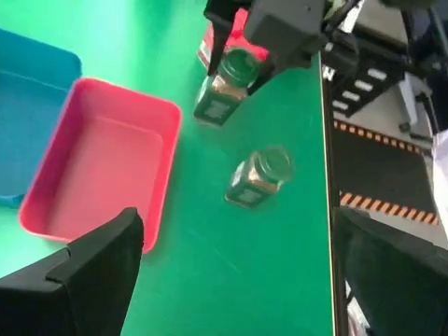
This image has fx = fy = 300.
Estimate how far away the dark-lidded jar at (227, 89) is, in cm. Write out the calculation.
Actual size ≈ 4.0 cm
Edge pixels: (211, 76), (241, 100)
Size in the image = √((241 - 211)² + (100 - 76)²) = 38 px
Depth = focal length × actual size / size in the image = 300 × 4.0 / 38 = 31.6 cm
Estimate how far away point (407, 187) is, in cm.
177.8
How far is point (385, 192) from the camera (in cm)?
170.7
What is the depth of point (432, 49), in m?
0.64
